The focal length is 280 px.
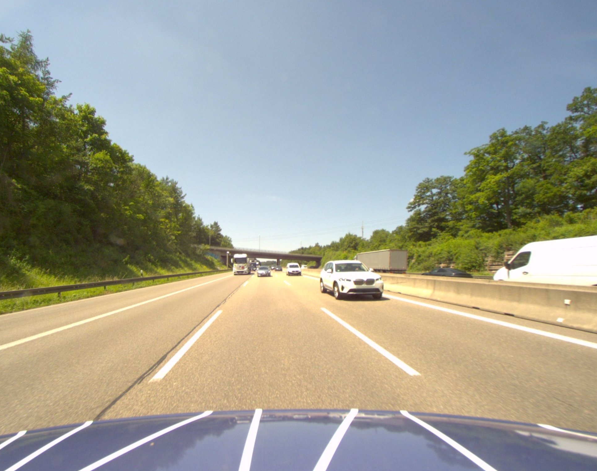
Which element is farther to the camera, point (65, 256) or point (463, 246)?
point (463, 246)

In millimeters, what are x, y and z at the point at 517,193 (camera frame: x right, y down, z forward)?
(44591, -8030, 67887)

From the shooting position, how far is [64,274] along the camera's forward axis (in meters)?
16.9

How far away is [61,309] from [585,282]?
19.3m

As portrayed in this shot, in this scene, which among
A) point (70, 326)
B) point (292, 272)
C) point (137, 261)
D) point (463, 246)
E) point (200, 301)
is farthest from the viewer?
point (463, 246)

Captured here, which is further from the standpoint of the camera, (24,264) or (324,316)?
(24,264)

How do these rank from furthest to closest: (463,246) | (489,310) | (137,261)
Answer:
(463,246) > (137,261) > (489,310)

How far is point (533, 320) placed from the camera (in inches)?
296

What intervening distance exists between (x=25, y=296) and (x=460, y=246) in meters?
51.4

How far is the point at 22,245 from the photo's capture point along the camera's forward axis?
16.6m

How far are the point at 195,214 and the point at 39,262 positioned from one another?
2265 inches

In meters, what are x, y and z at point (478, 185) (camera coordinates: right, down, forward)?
(38.18, -10.21, 69.95)

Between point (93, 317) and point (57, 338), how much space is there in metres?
3.03

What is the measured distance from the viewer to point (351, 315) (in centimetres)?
908

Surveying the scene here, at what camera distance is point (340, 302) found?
39.6ft

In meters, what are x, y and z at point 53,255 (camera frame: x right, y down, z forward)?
(-17.75, 1.36, 18.04)

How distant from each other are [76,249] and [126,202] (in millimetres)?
16290

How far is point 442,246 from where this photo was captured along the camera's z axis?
5214 cm

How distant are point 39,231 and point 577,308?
2587 centimetres

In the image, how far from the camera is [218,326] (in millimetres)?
7274

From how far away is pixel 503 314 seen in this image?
838cm

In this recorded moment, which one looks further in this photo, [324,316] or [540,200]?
[540,200]

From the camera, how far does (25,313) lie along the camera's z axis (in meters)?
9.11
